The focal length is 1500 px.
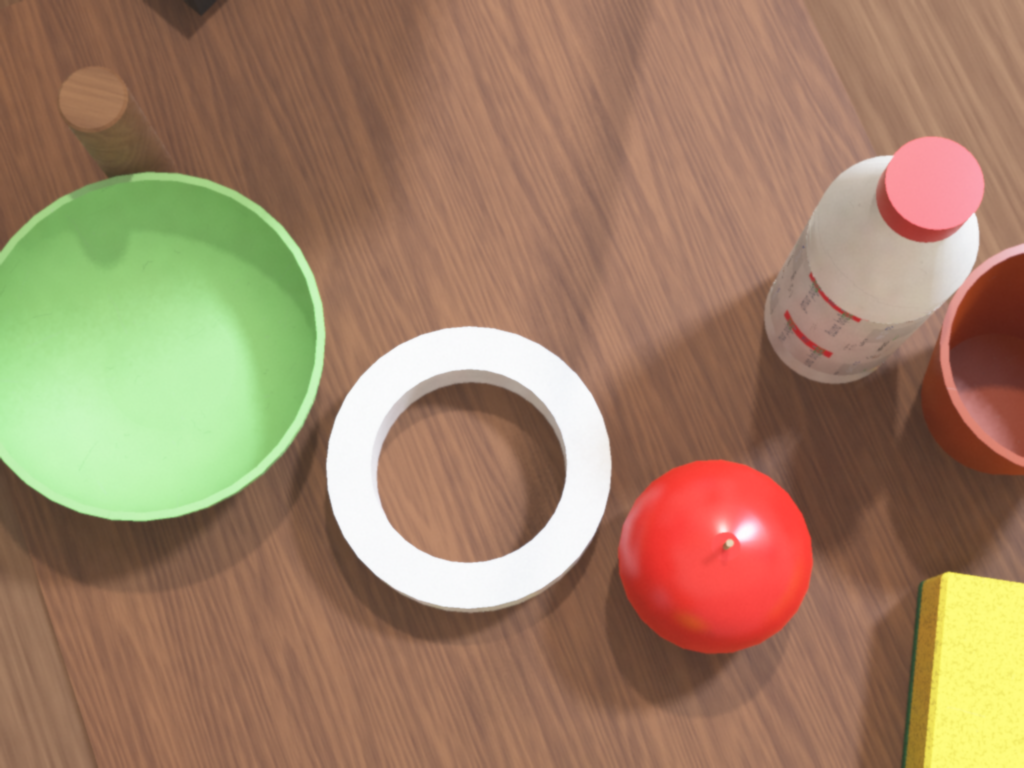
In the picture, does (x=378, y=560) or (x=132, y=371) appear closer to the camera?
(x=378, y=560)

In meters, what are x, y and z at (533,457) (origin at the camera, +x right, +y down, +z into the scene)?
(0.009, 0.029, 0.600)

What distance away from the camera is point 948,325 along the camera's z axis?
0.532 meters

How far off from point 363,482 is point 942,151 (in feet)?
0.809

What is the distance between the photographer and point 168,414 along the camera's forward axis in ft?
1.973

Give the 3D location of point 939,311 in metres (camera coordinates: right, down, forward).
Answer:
(0.175, -0.030, 0.612)

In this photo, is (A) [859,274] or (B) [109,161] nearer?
(A) [859,274]

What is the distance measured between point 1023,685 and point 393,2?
376 millimetres

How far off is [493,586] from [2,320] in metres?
0.218

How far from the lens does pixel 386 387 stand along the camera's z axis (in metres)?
0.582

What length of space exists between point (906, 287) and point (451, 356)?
181 millimetres

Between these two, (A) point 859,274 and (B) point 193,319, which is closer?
(A) point 859,274

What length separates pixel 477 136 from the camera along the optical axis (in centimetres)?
63.0

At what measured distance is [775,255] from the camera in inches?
24.32

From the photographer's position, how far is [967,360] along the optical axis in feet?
1.979

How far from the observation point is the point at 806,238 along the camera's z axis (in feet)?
1.709

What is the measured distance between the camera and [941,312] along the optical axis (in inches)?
24.09
